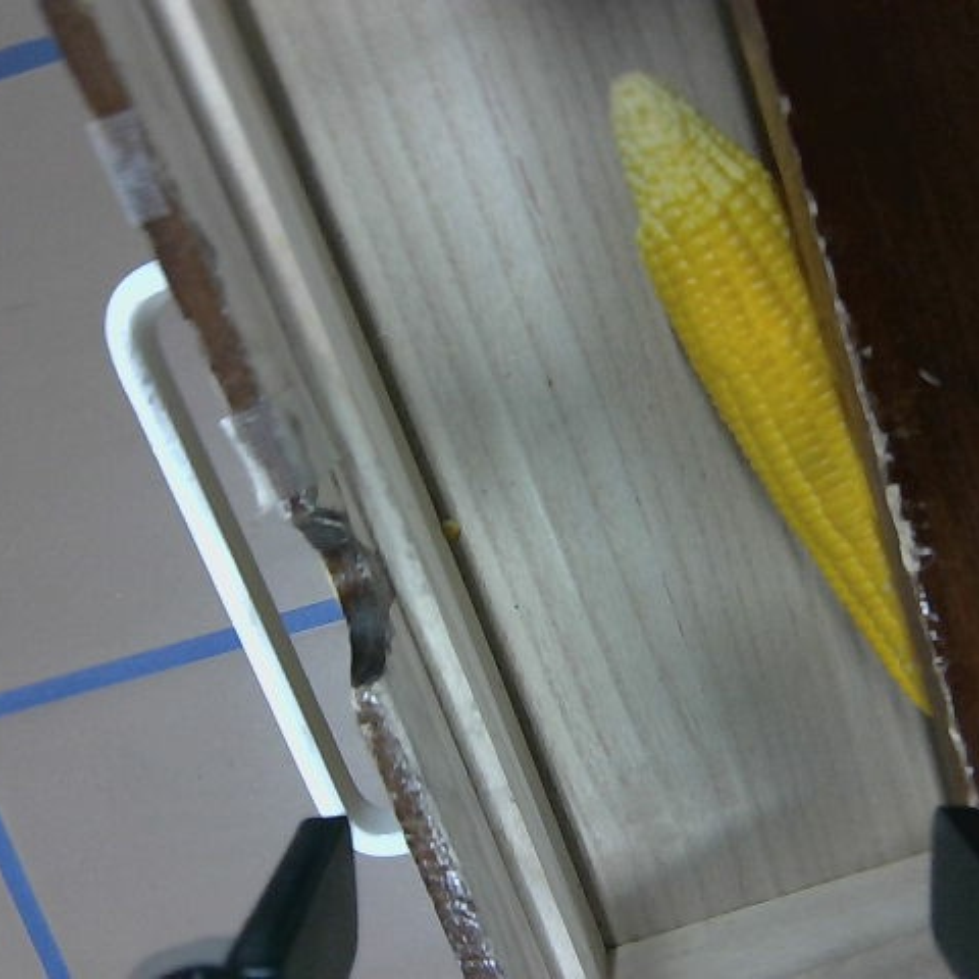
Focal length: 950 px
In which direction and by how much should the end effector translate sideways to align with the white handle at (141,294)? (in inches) 4.4 in left
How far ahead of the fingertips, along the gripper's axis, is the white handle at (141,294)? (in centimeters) 7.2 cm
